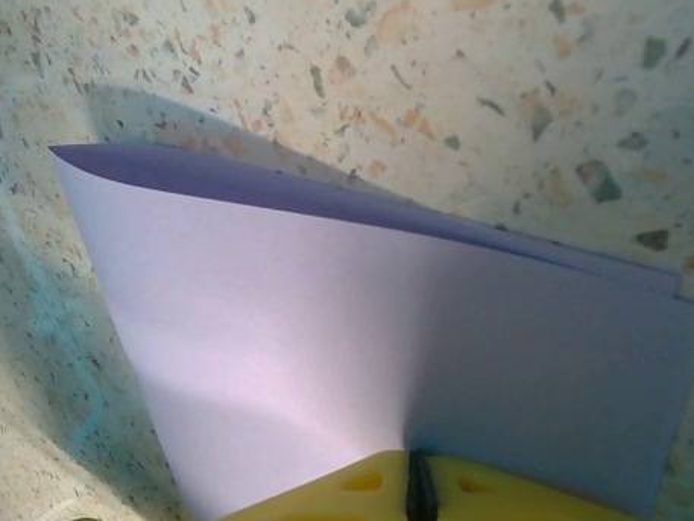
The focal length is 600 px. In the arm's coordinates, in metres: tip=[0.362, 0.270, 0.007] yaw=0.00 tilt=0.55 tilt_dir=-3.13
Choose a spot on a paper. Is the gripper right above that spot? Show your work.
Paper: at (383, 313)
Going straight down, the gripper lands at: (425, 478)
Offset right in the picture: about -0.004 m
Offset up in the picture: about 0.032 m
Picture right, in the arm's axes = (cos(yaw), sin(yaw)) = (cos(0.00), sin(0.00)) = (1.000, 0.000)
Picture up, in the arm's axes = (-sin(yaw), cos(yaw)) = (0.000, 1.000)
Move = offset right * picture right + offset up * picture up = -0.004 * (1.000, 0.000) + 0.032 * (0.000, 1.000) = (-0.004, 0.032) m
Goal = tip + move = (0.362, 0.270) + (-0.004, 0.032) = (0.358, 0.302) m
Distance to move = sqrt((-0.004)^2 + 0.032^2) = 0.032 m
Lined up (within 0.02 m)? 0.032 >= 0.02, so no
